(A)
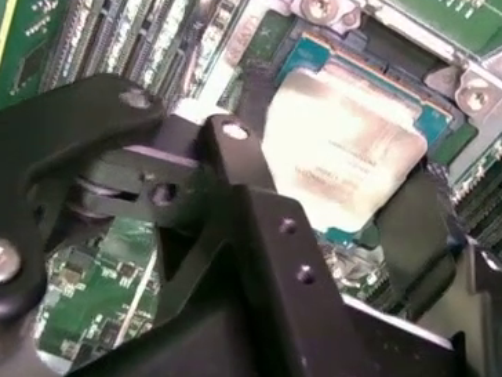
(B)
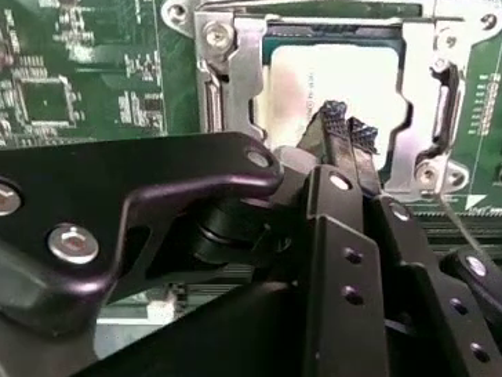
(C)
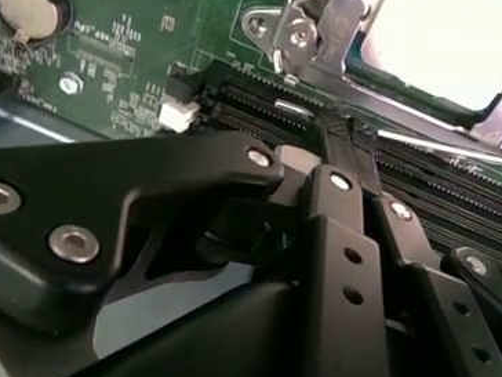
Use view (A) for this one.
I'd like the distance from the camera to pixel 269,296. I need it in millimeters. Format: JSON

{"value_mm": 71}

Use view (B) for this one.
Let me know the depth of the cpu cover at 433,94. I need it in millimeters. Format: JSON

{"value_mm": 165}

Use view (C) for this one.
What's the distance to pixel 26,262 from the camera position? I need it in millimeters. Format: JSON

{"value_mm": 68}

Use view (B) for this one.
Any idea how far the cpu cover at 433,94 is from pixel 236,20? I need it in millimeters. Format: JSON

{"value_mm": 64}

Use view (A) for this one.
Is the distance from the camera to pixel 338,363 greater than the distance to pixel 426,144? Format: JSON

{"value": false}

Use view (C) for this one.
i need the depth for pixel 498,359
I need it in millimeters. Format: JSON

{"value_mm": 81}

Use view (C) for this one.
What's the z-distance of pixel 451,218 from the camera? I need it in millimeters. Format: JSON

{"value_mm": 175}

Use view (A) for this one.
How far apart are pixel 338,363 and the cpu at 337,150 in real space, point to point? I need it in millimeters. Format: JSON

{"value_mm": 83}

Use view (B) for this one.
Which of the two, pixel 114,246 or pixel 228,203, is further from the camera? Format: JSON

{"value": "pixel 228,203"}

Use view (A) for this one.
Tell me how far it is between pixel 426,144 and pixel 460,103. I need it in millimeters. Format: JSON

{"value_mm": 14}

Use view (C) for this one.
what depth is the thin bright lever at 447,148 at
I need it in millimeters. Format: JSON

{"value_mm": 161}

